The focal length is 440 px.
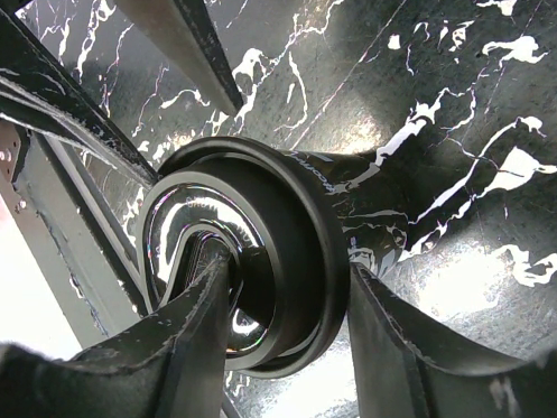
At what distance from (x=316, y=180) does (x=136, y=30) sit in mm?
249

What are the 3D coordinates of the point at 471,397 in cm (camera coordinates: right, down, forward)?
(2.0, 2.0, 4.5)

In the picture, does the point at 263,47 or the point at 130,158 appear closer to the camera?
the point at 130,158

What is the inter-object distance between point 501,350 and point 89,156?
0.35 metres

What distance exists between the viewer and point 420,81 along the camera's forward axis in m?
0.20

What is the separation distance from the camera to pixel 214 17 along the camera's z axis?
274 millimetres

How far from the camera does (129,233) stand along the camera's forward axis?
37.5 cm

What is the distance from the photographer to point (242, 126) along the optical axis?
273 millimetres

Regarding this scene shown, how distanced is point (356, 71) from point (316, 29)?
1.32 inches

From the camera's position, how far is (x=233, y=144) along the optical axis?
146mm

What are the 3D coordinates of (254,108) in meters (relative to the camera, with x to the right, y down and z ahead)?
(-0.014, -0.061, 0.265)

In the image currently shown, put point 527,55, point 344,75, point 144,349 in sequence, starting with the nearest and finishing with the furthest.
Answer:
point 144,349
point 527,55
point 344,75

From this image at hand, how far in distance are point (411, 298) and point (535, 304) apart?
0.06 meters

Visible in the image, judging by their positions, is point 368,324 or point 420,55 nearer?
point 368,324

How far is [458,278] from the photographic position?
7.96 inches

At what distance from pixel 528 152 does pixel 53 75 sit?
17.4 centimetres

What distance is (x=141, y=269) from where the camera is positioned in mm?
168

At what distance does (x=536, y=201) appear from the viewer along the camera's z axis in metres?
0.18

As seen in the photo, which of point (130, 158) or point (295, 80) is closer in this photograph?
point (130, 158)

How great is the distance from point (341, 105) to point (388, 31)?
0.138 ft

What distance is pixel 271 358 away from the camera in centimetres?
14.1

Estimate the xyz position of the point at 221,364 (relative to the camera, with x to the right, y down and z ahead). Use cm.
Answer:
(-1.5, 4.1, 11.6)

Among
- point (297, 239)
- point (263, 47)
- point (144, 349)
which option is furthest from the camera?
point (263, 47)
